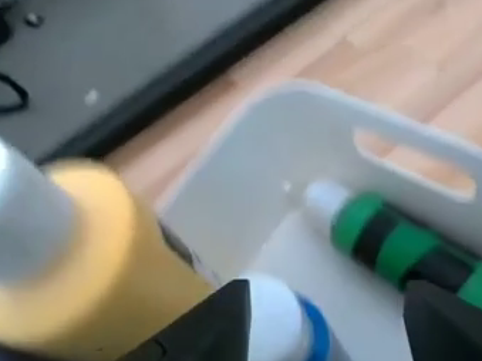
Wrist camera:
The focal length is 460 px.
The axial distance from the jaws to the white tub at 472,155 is 0.068 m.
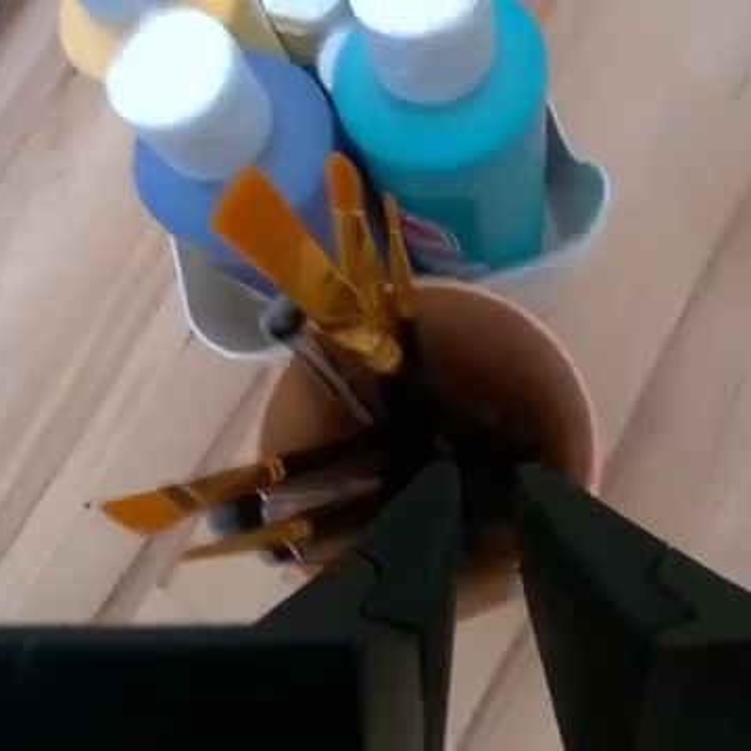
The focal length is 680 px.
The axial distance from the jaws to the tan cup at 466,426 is 0.050 m.
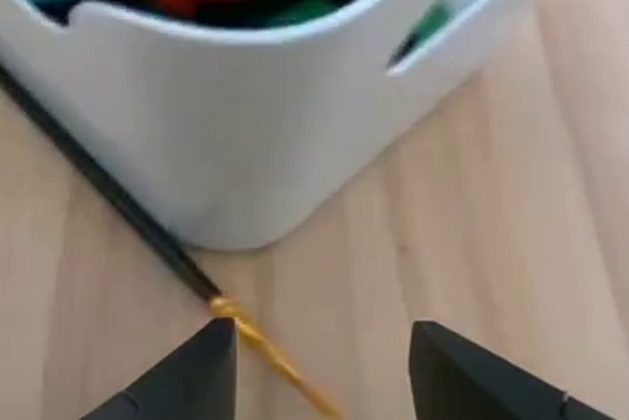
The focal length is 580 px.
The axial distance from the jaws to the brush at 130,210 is 0.048 m.
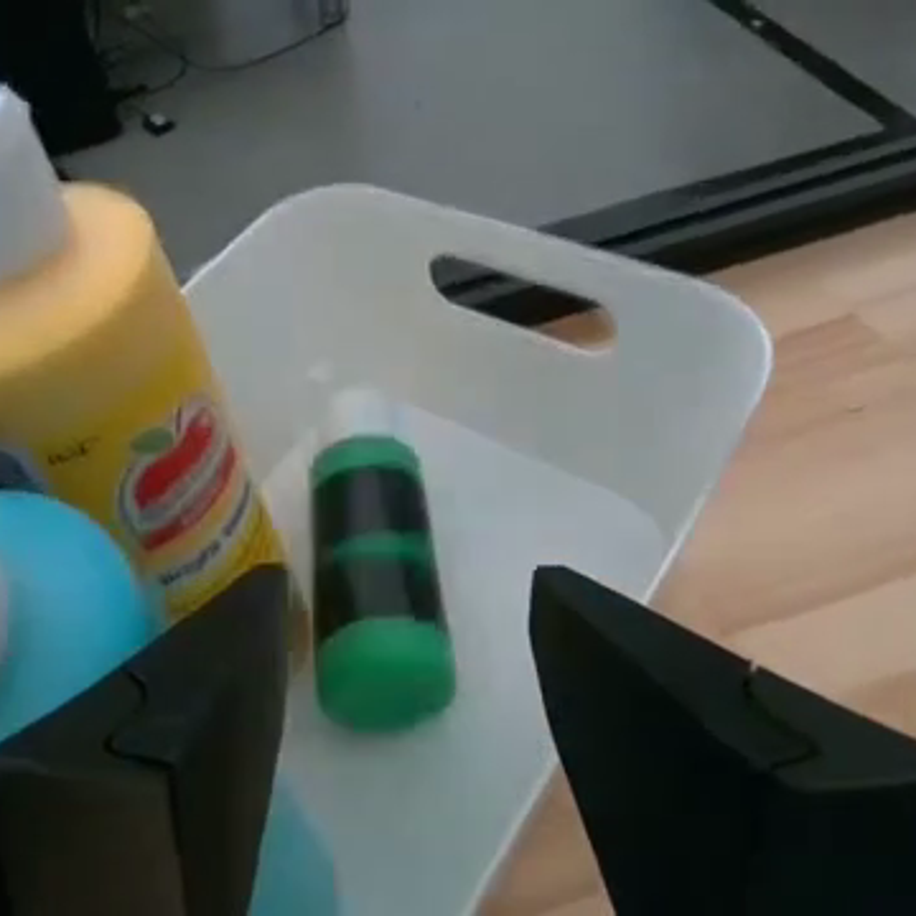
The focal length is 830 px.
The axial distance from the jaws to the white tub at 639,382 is 0.120 m.
